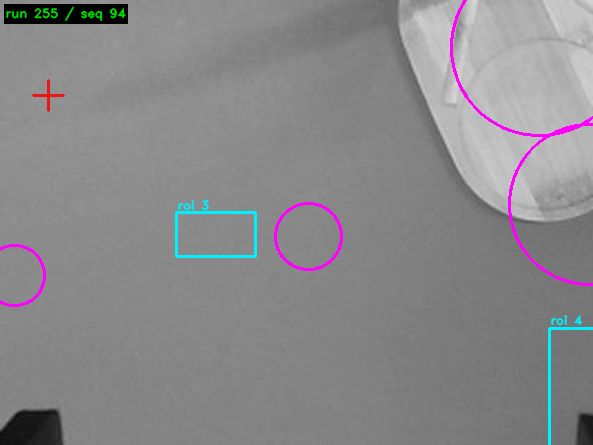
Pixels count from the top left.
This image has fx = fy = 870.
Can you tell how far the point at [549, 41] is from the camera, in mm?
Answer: roughly 580 mm
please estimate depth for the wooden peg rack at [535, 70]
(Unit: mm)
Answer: roughly 585 mm
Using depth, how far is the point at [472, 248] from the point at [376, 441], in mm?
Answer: roughly 162 mm
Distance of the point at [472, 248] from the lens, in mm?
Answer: roughly 624 mm
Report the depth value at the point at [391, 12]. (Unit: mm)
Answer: roughly 603 mm
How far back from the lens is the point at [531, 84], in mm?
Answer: roughly 587 mm
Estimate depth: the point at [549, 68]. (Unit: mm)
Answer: roughly 583 mm
